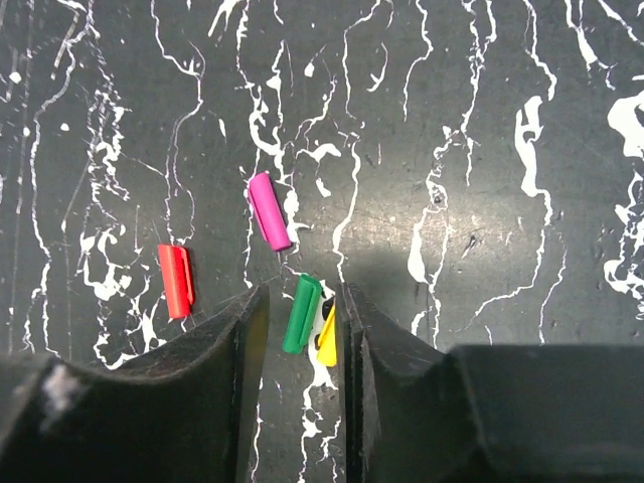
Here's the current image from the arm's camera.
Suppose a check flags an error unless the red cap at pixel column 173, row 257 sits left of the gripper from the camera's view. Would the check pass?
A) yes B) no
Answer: A
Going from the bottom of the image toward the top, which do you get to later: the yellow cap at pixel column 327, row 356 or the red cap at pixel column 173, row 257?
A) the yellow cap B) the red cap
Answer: B
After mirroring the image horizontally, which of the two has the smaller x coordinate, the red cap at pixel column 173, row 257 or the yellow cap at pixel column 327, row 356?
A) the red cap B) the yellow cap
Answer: B
